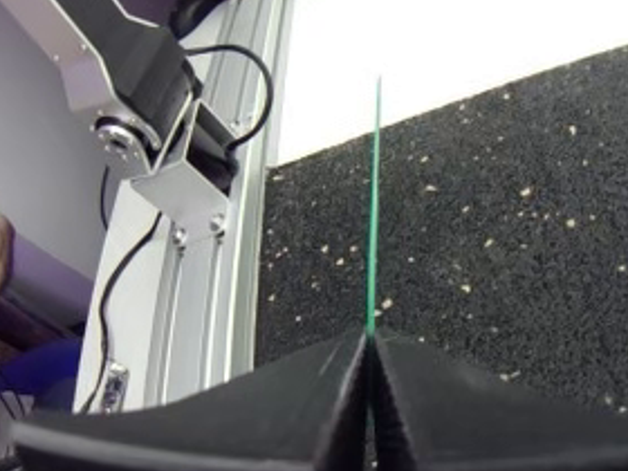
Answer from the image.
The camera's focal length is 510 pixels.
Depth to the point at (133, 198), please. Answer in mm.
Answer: That's 549 millimeters.
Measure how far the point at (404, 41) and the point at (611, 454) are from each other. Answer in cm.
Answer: It's about 44.8 centimeters.
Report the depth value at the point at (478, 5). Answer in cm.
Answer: 41.0 centimeters, roughly.
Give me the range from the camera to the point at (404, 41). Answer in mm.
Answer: The depth is 436 millimeters.
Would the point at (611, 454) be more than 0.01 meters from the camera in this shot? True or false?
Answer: True.
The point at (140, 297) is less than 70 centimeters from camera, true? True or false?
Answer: True.
